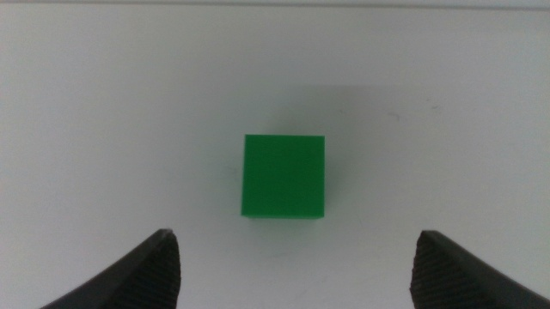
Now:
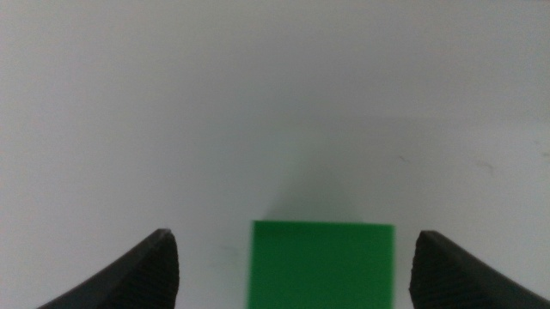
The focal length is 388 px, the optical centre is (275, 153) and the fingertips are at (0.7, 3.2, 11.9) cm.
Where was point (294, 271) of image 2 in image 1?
[273, 166]
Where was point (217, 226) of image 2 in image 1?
[224, 154]
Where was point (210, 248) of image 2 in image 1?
[219, 168]
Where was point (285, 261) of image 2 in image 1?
[267, 160]
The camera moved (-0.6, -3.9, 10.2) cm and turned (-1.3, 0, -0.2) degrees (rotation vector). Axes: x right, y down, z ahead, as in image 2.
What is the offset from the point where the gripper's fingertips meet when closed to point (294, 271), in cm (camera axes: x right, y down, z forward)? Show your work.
Match in image 1: (273, 166)
Lens distortion: small
Without the rotation = (273, 166) rotated by (1.3, 0, 0.2) degrees = (273, 157)
Parallax in y = 157 - 271 = -114 px
Pixels from centre = 157 - 153 = 4 px
Depth = (focal length * move down - pixels from centre * move ahead) / parallax = (388 * (-3.9) - 4 * 10.2) / (-114) = (-1513.2 - 40.8) / (-114) = -1554 / (-114) = 13.6 cm
Right of the camera = (x - centre x) * depth / focal length = (294 - 275) * 13.6 / 388 = 0.7 cm
Down from the camera = (y - centre y) * depth / focal length = (271 - 153) * 13.6 / 388 = 4.1 cm
Offset = (right, down, depth) - fingertips = (0.7, 4.1, 13.6) - (0.7, 3.2, 11.9) = (0.0, 0.9, 1.7) cm
Between the fingers? maybe
